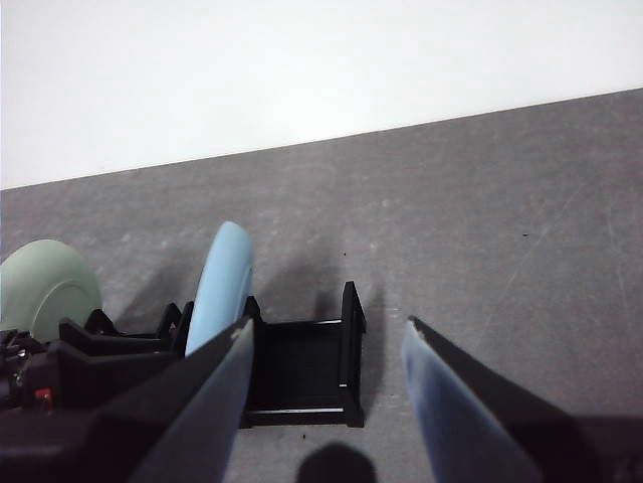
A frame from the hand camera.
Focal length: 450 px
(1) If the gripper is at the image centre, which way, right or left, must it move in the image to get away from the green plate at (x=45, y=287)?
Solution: right
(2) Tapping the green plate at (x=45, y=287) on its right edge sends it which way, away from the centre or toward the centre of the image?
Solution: away from the centre
